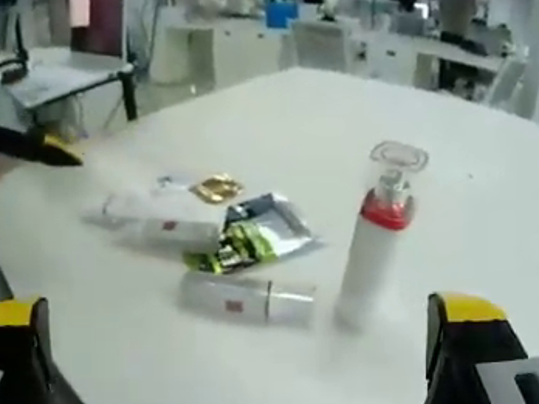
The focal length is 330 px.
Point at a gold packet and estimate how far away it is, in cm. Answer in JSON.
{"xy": [217, 189], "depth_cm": 48.4}
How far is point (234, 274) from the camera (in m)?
0.332
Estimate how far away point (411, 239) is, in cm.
36.0
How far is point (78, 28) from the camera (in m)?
0.809
